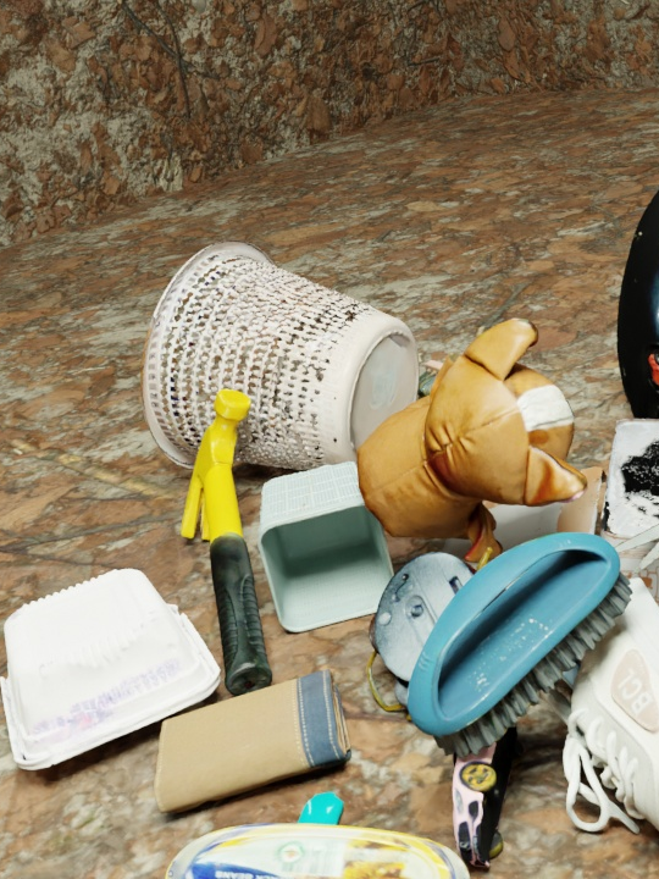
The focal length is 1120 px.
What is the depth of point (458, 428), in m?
0.685
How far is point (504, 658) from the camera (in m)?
0.570
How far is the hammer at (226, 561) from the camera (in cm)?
87.4
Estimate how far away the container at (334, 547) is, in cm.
86.4
